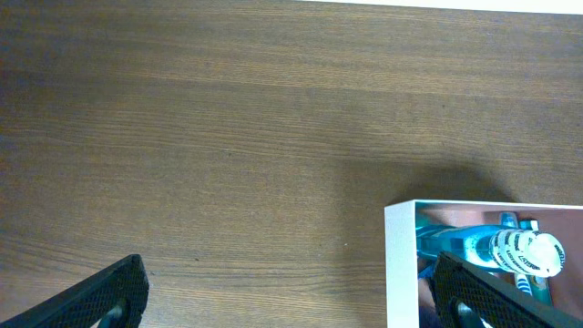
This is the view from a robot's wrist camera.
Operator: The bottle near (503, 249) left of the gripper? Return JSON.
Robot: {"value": false}
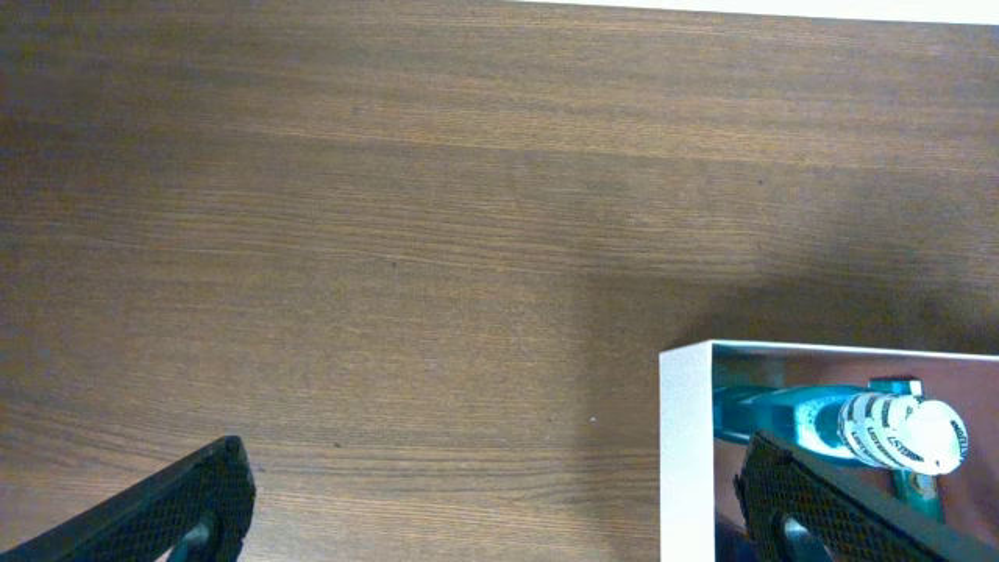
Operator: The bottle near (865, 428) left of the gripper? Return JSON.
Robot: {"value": false}
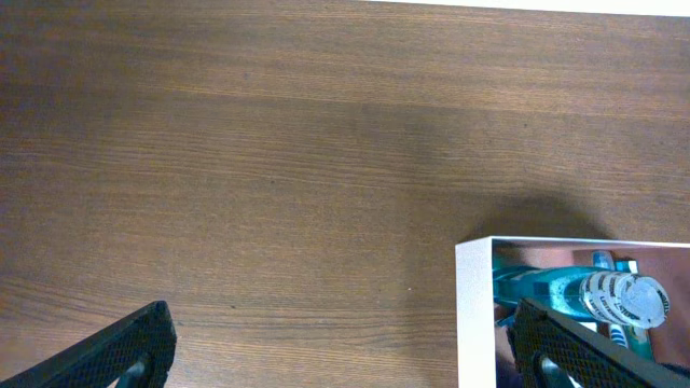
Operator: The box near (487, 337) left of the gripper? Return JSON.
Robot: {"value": false}
